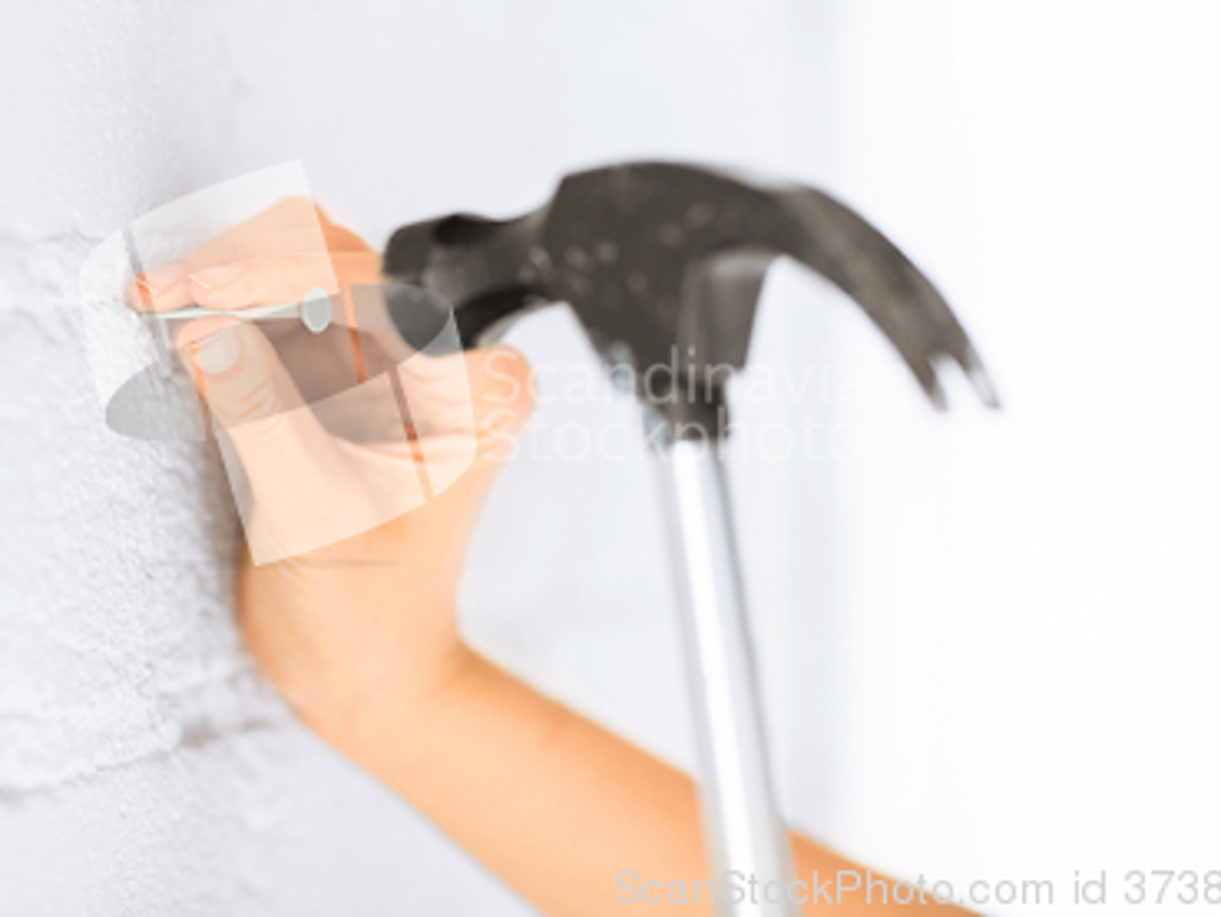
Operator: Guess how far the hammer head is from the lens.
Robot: 30.0cm.
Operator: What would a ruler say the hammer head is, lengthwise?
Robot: 12.1cm.
